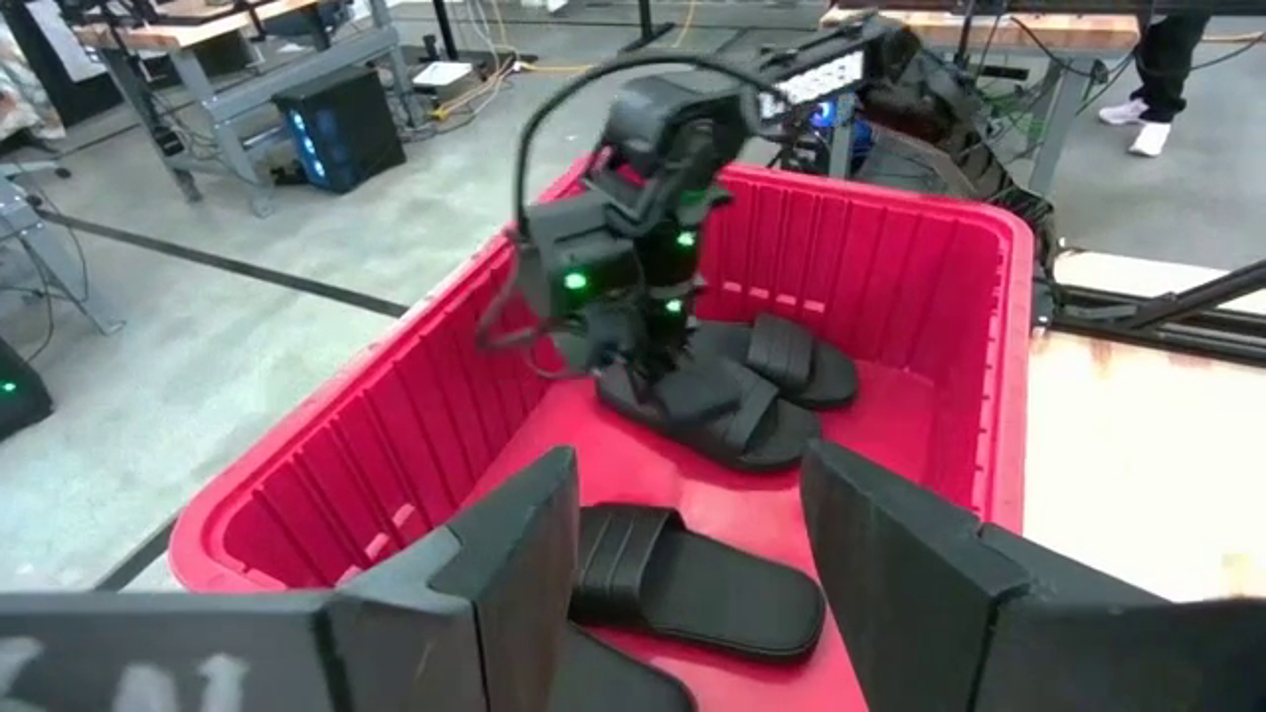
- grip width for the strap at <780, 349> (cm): 6.7
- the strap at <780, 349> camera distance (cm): 66.6
